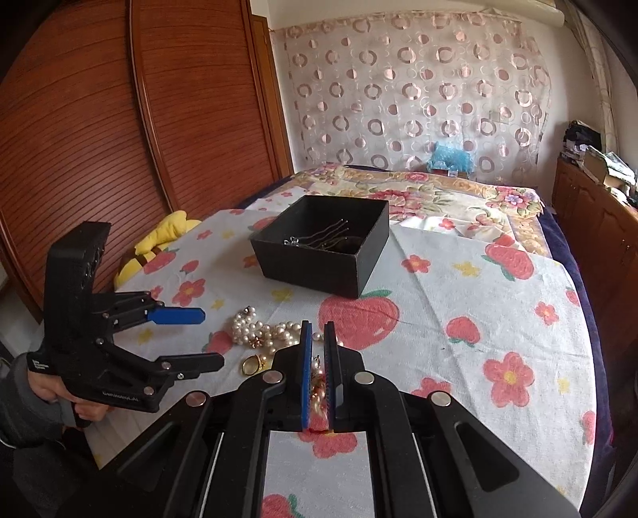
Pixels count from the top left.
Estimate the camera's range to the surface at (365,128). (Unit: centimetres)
185 centimetres
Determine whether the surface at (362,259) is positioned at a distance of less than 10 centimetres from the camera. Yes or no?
no
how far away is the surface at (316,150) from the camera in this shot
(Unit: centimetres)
218 centimetres
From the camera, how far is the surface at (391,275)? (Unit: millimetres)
274 millimetres
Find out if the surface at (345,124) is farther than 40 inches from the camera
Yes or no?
yes
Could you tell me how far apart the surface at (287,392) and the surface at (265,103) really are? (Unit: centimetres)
150 centimetres
